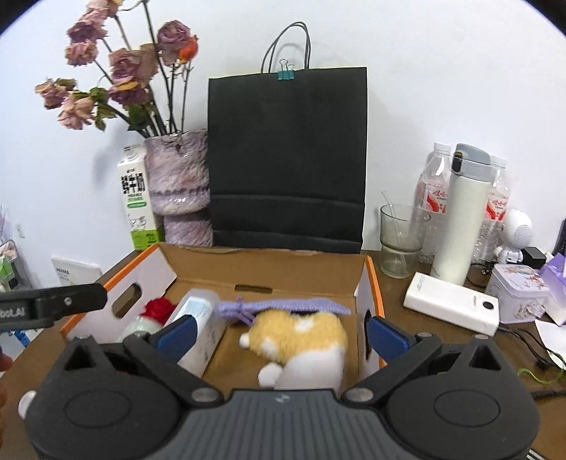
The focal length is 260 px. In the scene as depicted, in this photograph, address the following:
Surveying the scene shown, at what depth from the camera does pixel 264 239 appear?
43.9cm

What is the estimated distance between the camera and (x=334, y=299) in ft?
1.207

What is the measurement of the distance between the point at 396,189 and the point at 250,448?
0.498 m

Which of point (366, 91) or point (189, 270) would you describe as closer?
point (366, 91)

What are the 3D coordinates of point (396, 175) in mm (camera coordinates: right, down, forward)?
(211, -149, 444)

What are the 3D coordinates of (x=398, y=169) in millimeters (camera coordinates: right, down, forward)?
(213, -159, 437)

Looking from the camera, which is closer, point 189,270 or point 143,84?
point 143,84

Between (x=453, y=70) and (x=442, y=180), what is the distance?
0.223 metres

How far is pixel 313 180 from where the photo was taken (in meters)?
0.376

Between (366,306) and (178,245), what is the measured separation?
0.944 ft

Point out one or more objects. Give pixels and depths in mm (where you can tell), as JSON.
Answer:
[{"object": "vase", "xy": [179, 184], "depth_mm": 416}, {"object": "bottle", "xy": [198, 318]}, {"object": "bag", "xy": [287, 159], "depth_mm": 375}, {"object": "box", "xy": [371, 280], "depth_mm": 290}, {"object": "plush", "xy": [301, 336], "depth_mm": 239}]

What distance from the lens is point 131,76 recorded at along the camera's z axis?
262 mm

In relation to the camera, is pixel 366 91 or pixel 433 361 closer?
pixel 433 361

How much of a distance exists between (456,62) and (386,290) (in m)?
0.445

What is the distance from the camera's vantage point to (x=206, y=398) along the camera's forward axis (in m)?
0.054

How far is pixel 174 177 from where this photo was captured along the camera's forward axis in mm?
411

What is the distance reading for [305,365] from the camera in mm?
215

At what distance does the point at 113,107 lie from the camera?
1.234 ft
